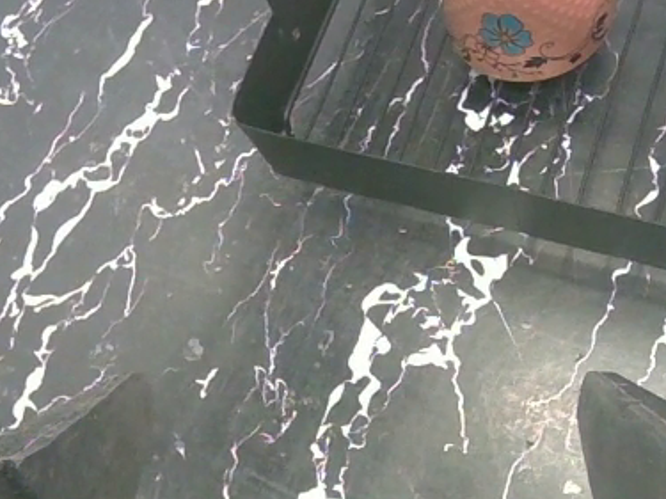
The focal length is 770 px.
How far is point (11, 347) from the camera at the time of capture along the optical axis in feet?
1.42

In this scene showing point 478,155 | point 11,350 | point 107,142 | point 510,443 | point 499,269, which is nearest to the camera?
point 510,443

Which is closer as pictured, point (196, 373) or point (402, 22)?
point (196, 373)

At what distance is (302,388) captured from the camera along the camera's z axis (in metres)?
0.38

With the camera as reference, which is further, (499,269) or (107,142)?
(107,142)

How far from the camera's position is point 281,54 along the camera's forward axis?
1.266 ft

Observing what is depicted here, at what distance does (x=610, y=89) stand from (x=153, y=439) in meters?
0.29

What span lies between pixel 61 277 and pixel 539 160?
269mm

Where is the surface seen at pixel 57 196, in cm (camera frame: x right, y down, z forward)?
(-16.1, -3.1, 46.2)

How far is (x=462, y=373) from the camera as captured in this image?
0.36 meters

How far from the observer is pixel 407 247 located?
387 mm

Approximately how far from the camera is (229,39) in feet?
1.54

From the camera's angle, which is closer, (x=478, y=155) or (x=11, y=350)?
(x=478, y=155)

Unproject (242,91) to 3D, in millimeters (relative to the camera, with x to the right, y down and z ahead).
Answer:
(-42, -73, 365)

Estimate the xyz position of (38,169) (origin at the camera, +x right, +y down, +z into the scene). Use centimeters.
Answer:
(-17.6, -4.7, 47.4)

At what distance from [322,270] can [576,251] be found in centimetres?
12.6

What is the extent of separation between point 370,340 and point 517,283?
0.08 metres

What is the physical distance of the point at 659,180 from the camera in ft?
1.19

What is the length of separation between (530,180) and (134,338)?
0.22m

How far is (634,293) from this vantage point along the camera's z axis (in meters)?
0.35

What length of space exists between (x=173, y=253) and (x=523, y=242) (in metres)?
0.19

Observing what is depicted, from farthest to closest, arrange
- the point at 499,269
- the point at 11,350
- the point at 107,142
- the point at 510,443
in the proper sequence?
the point at 107,142, the point at 11,350, the point at 499,269, the point at 510,443

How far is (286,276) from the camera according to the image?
1.315 ft
